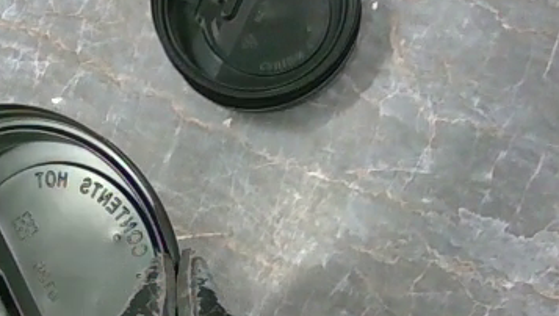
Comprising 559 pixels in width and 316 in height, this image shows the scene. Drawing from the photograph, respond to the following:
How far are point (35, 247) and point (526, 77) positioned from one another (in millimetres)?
229

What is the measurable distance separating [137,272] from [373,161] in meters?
0.181

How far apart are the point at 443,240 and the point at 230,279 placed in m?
0.099

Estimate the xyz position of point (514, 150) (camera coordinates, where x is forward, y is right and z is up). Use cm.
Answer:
(30.4, 9.8, 0.2)

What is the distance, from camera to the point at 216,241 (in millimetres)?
330

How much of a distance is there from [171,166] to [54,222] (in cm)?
18.6

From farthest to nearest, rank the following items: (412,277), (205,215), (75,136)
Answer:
1. (205,215)
2. (412,277)
3. (75,136)

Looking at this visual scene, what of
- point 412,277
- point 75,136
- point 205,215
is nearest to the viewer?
point 75,136

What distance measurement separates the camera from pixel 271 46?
314 millimetres

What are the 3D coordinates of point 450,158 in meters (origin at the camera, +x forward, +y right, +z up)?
(0.310, 0.073, -0.001)

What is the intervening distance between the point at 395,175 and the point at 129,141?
0.139m

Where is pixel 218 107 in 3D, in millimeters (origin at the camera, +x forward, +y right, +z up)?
(346, -32, 26)

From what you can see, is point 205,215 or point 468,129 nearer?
point 468,129

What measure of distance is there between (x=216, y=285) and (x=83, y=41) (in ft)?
0.530

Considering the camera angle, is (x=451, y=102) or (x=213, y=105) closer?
(x=451, y=102)

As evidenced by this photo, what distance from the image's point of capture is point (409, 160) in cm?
31.4

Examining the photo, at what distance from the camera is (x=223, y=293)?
1.060 ft

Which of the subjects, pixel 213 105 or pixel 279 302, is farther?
pixel 213 105

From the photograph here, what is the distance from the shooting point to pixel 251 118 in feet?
1.114

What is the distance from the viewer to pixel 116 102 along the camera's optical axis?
36.3cm

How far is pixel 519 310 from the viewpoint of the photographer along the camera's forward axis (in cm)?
28.8

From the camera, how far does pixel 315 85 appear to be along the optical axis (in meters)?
0.307

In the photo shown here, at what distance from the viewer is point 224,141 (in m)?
0.341
